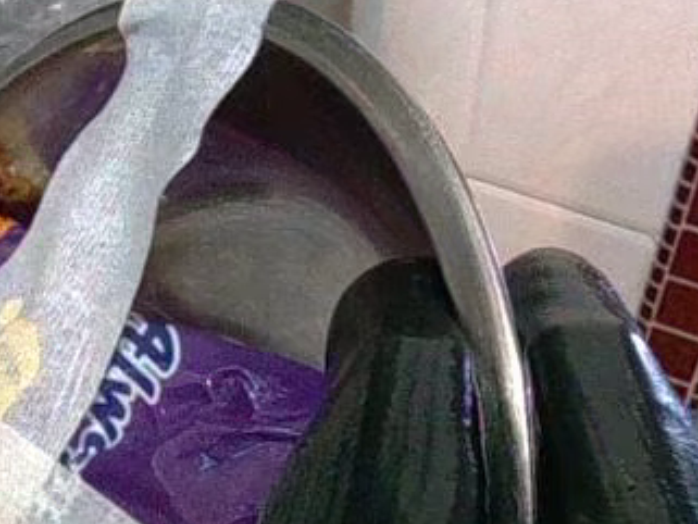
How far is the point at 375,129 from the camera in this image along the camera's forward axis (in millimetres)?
100

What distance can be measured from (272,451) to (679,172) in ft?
1.961

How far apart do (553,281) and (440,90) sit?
64.5cm

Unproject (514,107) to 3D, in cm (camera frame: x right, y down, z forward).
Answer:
(13.0, -12.1, 68.9)

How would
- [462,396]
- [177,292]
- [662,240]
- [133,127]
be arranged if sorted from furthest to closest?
[662,240]
[177,292]
[133,127]
[462,396]

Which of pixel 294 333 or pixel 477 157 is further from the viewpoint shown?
pixel 477 157

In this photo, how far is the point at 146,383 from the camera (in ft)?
0.363

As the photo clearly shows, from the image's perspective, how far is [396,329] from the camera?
0.262 feet

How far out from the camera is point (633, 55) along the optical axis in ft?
2.028

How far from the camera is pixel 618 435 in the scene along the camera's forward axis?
66 millimetres

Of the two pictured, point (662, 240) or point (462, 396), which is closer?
point (462, 396)

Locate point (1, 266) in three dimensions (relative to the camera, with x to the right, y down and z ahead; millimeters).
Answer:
(-50, 1, 132)

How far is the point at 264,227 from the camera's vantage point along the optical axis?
0.142m

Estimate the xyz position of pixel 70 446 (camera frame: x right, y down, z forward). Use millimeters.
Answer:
(-32, 22, 108)

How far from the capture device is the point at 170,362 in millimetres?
113

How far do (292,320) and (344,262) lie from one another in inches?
0.53

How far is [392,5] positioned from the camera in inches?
27.58

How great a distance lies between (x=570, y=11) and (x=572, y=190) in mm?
143

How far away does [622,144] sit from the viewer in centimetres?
65.6

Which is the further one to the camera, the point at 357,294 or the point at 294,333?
the point at 294,333

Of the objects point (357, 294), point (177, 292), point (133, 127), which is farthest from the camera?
point (177, 292)

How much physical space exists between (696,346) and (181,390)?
0.660m

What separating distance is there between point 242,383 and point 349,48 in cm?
4.4
